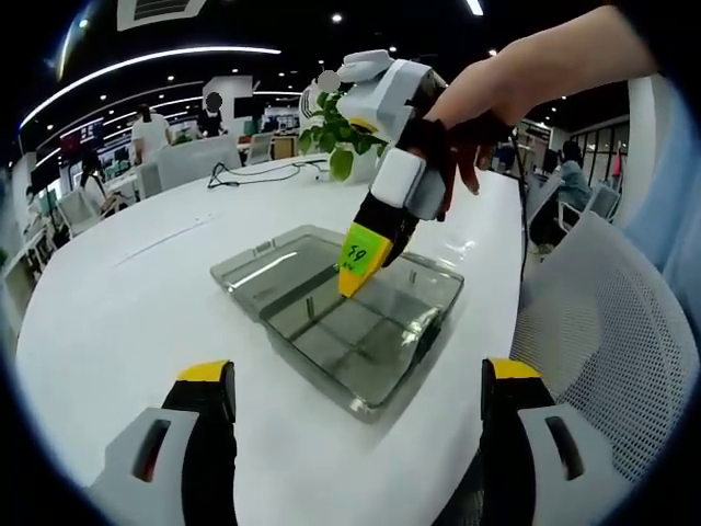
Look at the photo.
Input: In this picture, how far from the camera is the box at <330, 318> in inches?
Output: 8.9 inches.
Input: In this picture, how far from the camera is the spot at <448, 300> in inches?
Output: 7.3 inches.
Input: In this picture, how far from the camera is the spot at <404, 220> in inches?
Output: 6.5 inches.
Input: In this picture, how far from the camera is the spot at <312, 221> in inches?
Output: 16.7 inches.
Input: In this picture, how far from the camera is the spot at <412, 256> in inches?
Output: 9.7 inches.
